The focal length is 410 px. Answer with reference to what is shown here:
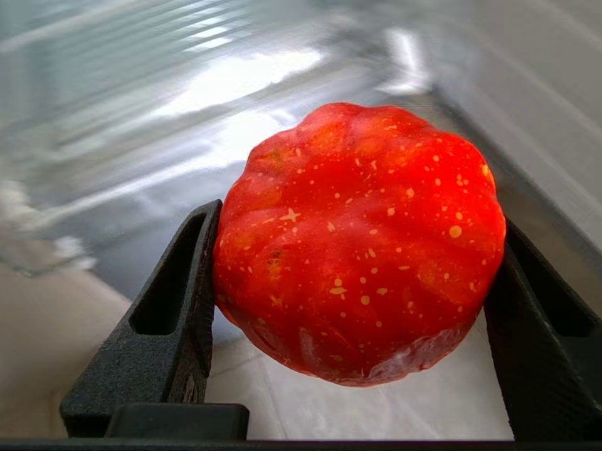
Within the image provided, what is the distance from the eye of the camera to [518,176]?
33.1 cm

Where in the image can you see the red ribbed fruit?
(358, 244)

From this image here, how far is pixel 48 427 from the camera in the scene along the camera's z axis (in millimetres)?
1130

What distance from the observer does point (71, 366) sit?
0.968 metres

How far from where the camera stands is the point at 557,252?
339mm
